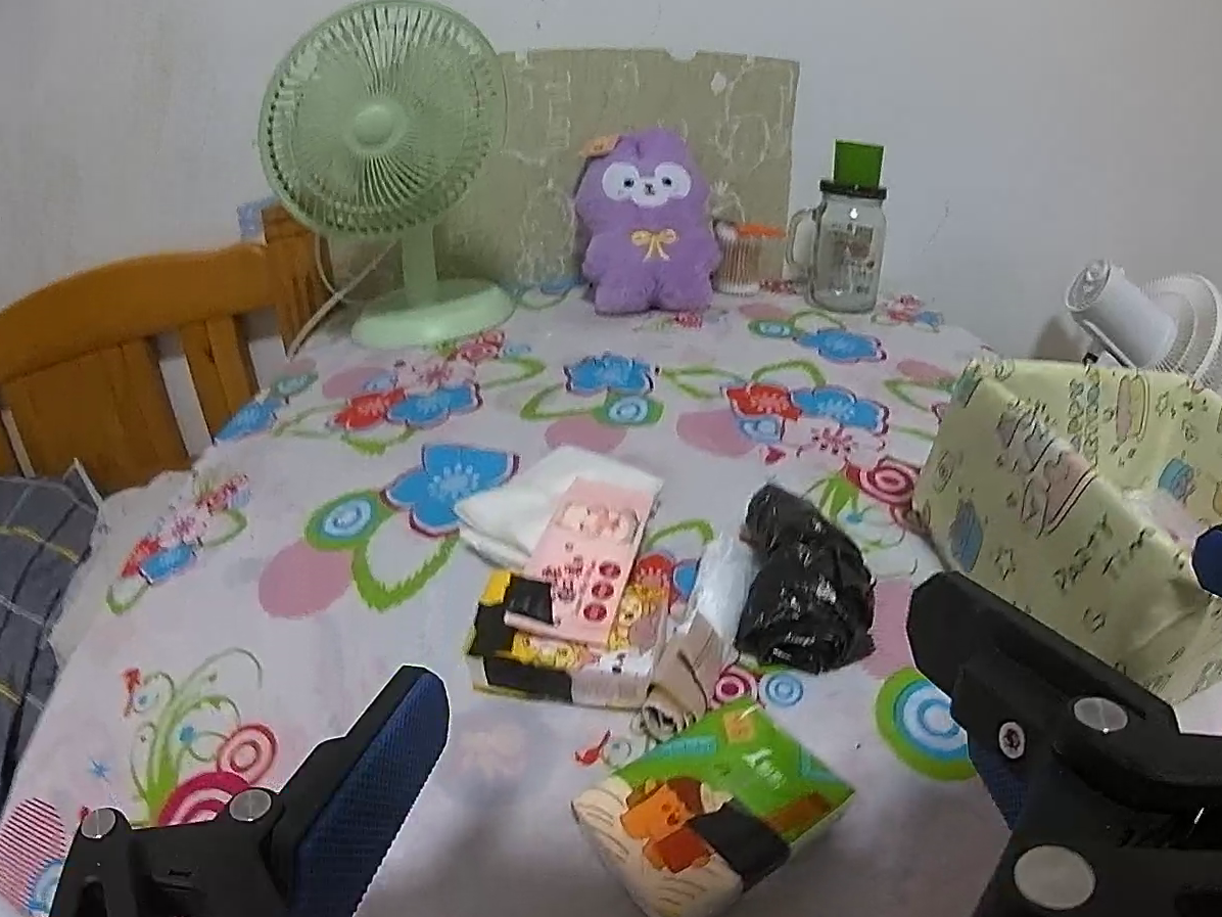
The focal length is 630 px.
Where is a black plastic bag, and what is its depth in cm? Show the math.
Location: (806, 588)
Opposite edges: (753, 576), (874, 585)
Size in the image = sqrt((874 - 753)**2 + (585 - 576)**2) = 121 px
True size ~ 5.0 cm
Distance = focal length * true size / size in the image = 630 * 5.0 / 121 = 26.0 cm
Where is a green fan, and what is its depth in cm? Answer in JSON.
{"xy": [387, 138], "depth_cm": 38.8}
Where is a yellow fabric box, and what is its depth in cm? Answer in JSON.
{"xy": [1046, 516], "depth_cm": 21.7}
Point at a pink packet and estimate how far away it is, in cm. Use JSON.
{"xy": [589, 562], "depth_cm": 24.5}
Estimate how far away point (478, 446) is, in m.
0.382
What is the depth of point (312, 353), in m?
0.523
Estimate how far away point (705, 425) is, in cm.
41.3
